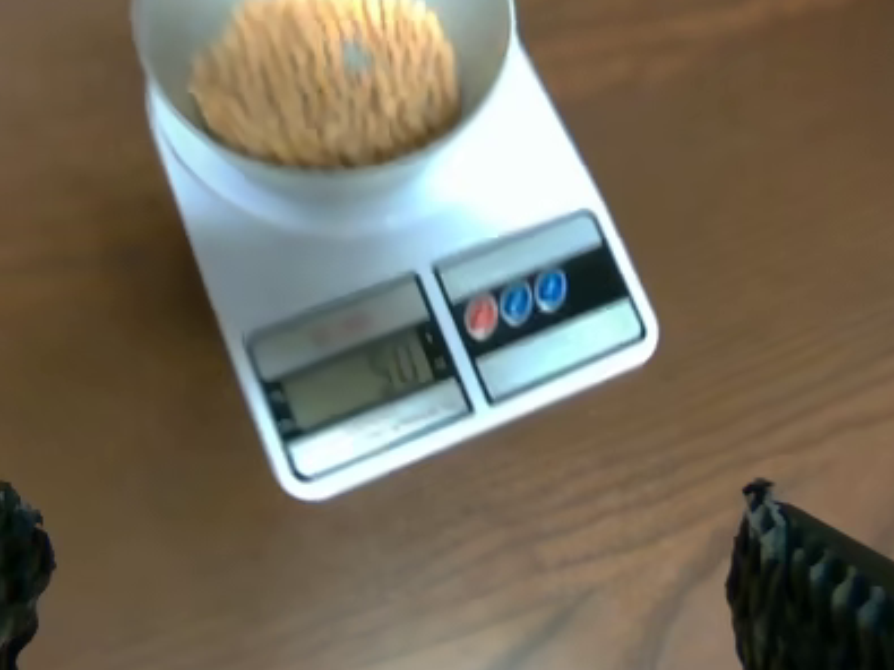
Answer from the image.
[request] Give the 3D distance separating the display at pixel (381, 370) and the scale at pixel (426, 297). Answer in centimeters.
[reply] My estimate is 3.2 cm.
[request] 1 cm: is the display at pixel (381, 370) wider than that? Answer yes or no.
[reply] Yes
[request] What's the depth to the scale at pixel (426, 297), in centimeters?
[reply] Approximately 27.3 cm.
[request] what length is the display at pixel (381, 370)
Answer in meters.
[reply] It's 0.051 m long.
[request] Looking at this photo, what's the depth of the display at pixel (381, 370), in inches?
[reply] About 10.4 in from the camera.
